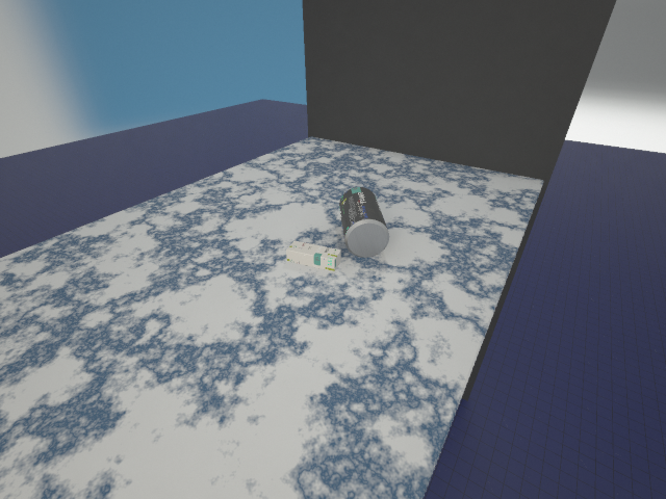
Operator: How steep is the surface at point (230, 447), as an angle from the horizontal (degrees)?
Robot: 0°
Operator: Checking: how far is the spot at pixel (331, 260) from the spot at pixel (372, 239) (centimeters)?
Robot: 6.8 cm
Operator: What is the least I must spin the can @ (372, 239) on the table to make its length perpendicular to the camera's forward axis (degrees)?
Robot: 87°
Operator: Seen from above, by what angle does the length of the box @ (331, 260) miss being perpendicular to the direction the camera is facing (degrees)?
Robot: 20°
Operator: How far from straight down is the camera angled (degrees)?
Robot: 56°
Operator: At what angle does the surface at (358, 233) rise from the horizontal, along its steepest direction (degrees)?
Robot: 89°
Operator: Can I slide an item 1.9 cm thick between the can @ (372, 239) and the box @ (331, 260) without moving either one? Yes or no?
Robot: no
